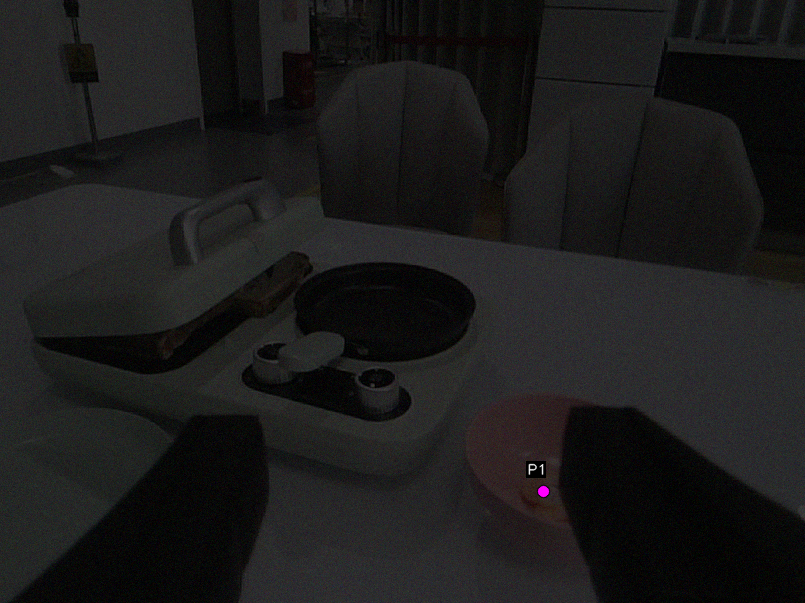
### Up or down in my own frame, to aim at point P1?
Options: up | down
down

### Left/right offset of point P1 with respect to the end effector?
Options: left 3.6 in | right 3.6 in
right 3.6 in

